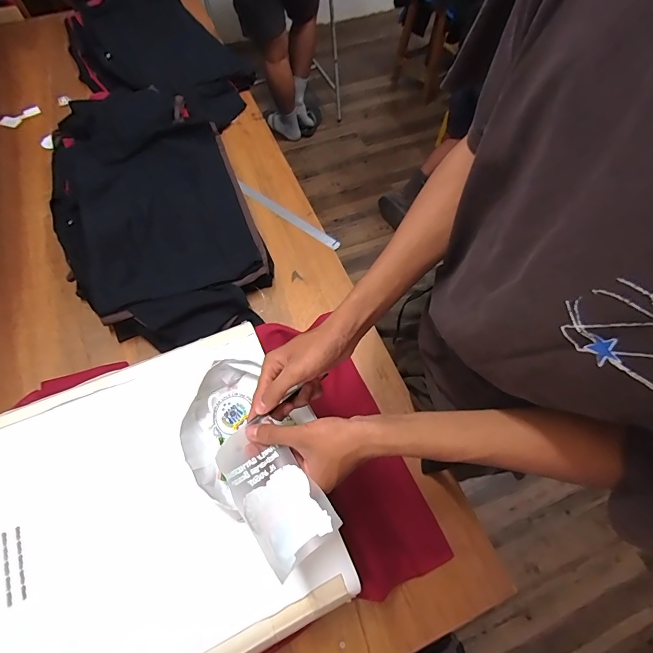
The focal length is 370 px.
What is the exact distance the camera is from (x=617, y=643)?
117.2 cm

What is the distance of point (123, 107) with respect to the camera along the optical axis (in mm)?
945

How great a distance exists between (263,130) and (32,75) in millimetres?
642

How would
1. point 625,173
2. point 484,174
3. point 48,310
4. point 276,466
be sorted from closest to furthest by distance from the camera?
point 625,173 → point 484,174 → point 276,466 → point 48,310

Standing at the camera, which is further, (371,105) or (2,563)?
(371,105)

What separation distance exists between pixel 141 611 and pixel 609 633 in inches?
58.94

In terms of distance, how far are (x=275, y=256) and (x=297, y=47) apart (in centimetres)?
158.3

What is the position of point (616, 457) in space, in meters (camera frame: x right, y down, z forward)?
(0.250, 0.113, 0.320)

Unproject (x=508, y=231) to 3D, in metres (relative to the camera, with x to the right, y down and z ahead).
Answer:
(0.154, -0.081, 0.313)

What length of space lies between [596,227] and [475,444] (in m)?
0.223

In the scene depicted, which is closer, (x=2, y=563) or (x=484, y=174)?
(x=484, y=174)

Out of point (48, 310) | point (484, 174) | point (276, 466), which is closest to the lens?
point (484, 174)

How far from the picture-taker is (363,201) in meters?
1.956

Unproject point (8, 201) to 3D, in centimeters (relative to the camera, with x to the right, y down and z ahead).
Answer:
(-78.1, -30.7, 90.9)

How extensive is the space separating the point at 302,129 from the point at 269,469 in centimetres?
217.7

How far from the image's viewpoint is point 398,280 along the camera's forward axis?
0.428 metres

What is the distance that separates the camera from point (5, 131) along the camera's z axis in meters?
1.009

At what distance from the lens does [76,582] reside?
443 millimetres

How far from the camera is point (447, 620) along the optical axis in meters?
0.554

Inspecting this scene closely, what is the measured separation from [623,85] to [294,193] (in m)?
0.794

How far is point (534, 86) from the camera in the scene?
0.262 m

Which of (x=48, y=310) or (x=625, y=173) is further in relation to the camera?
(x=48, y=310)

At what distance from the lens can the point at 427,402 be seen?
0.586m
